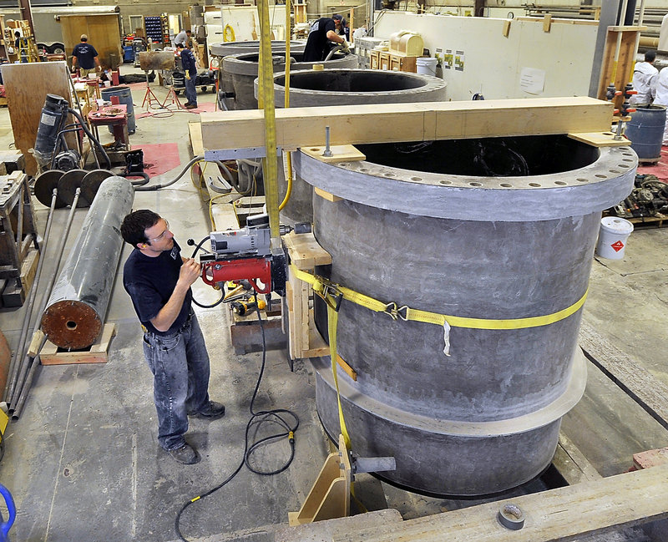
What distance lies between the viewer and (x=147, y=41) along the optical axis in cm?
2458

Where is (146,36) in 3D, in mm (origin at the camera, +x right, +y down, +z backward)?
(-8386, -10497, -25266)

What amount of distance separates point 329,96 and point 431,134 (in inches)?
63.8

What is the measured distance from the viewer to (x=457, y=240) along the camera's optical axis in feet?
7.13

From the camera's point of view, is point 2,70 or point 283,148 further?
point 2,70

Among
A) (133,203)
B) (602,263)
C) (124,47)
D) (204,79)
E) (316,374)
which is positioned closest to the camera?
(316,374)

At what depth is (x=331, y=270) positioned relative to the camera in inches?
104

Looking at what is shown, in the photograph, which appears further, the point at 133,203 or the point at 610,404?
the point at 133,203

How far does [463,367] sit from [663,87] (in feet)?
30.6

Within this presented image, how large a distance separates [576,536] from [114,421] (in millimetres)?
2683

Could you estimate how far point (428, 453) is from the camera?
2682 mm

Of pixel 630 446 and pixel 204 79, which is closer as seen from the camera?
pixel 630 446

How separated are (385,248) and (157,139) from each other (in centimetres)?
972

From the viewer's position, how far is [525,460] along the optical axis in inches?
109

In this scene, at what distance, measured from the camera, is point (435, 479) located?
2.73 meters

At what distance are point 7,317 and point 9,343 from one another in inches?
20.6

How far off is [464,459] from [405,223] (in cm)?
121

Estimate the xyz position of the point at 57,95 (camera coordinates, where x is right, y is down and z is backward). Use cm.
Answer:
(-397, -252, -810)

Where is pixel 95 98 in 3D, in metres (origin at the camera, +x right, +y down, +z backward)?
(-5.44, -3.93, -12.89)

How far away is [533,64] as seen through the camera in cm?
809

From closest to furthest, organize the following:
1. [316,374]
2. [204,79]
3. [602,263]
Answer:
1. [316,374]
2. [602,263]
3. [204,79]

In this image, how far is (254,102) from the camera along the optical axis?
6395 millimetres

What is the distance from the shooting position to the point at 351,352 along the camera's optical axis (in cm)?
270
